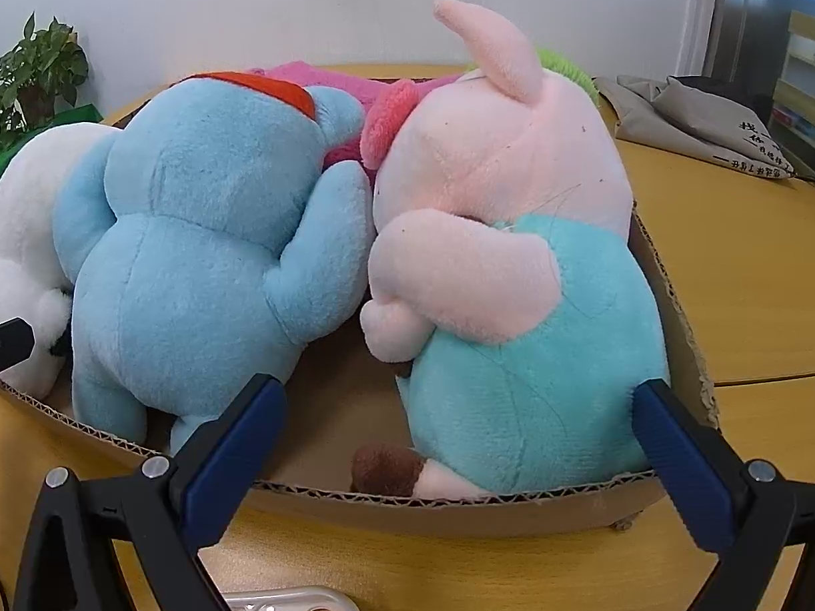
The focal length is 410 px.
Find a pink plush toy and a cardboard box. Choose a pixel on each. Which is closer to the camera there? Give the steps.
Pink plush toy: at (514, 297), depth ~ 10.5 cm
Cardboard box: at (344, 396), depth ~ 19.0 cm
Comparison: 10.5 < 19.0
Closer: pink plush toy
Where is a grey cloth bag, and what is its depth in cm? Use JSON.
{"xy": [670, 116], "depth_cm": 52.4}
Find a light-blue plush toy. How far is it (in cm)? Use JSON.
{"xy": [207, 245], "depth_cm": 14.3}
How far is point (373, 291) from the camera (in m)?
0.133
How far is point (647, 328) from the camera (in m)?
0.114
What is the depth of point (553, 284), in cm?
10.8
